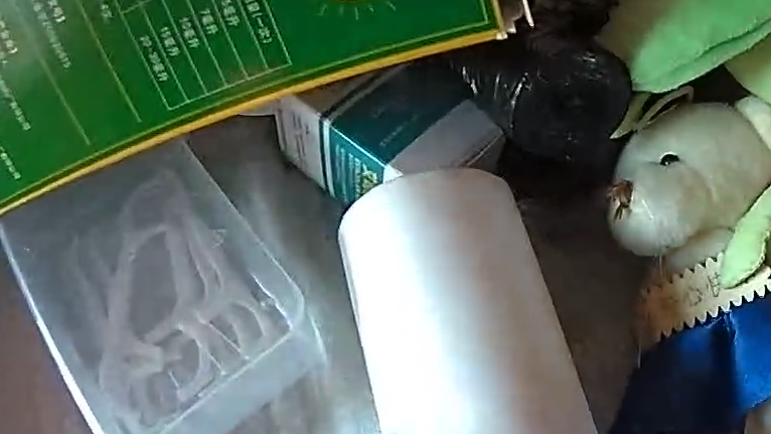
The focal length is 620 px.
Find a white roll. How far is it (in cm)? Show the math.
Location: (477, 387)
Edges: (380, 424), (578, 380)
Span in the image = √((578 - 380)² + (424 - 380)²) = 203 px
Physical span ≈ 4.0 cm
Distance from the camera = focal length × physical span / span in the image = 620 × 4.0 / 203 = 12.2 cm
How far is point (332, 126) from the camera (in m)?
0.14
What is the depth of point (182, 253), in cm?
14.9
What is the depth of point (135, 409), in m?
0.13
